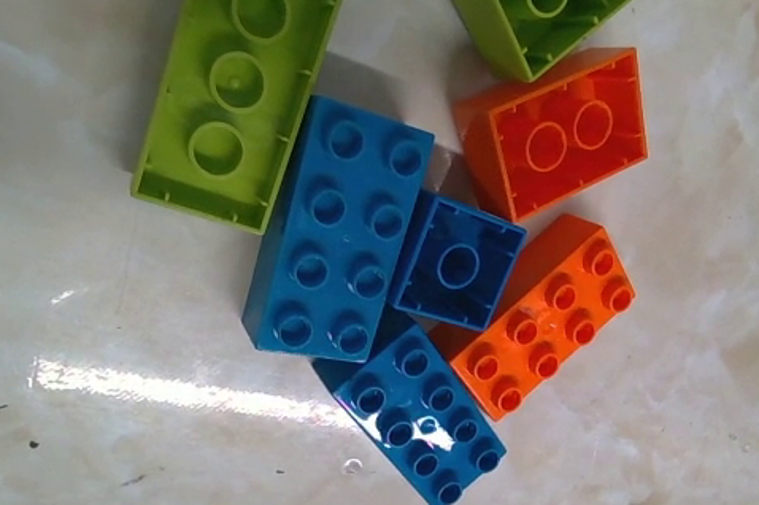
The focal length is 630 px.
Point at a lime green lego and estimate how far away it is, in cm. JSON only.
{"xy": [261, 7], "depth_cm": 13.8}
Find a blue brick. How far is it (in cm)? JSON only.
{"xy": [331, 245], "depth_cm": 15.6}
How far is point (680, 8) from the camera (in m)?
0.195
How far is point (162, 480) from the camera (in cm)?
18.3
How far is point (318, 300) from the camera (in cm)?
16.1
